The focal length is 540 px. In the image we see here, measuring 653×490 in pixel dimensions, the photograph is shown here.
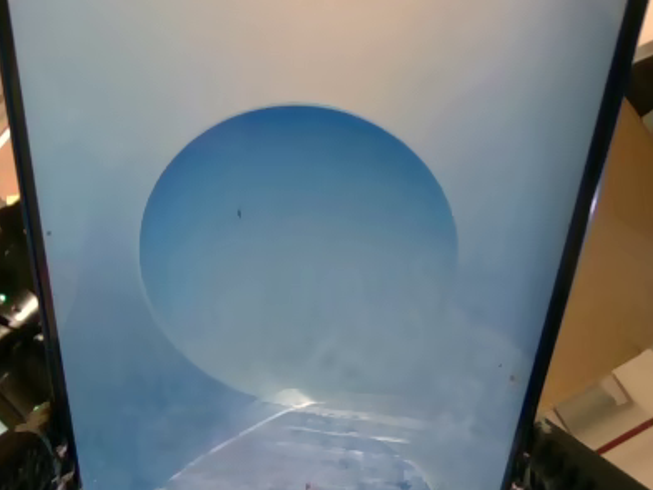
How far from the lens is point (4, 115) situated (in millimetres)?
539

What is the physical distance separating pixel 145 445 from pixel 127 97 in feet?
0.192

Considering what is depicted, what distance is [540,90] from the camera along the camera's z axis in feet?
0.241

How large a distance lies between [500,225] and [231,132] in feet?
0.134

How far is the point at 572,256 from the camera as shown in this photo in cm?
8.3

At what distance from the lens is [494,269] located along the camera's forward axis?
8.3 cm

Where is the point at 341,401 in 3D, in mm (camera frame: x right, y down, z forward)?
(2, 26, 90)

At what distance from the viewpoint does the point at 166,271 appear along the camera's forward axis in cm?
8.0

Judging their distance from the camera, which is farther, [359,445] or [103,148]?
[359,445]

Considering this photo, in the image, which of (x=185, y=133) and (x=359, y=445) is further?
(x=359, y=445)

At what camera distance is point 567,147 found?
7.7 cm

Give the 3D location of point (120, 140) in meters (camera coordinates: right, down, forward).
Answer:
(-0.028, -0.014, 0.072)

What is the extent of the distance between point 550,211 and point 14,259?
0.394 metres

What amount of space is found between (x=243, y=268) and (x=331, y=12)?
0.037 m

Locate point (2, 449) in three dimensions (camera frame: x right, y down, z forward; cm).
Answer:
(-4.8, 3.0, 7.6)

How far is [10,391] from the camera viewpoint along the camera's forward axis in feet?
1.288

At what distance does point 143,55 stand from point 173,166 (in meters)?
0.015

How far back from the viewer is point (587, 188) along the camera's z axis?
79 millimetres

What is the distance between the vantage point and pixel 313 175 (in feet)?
0.250

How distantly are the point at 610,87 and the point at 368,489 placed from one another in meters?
0.075
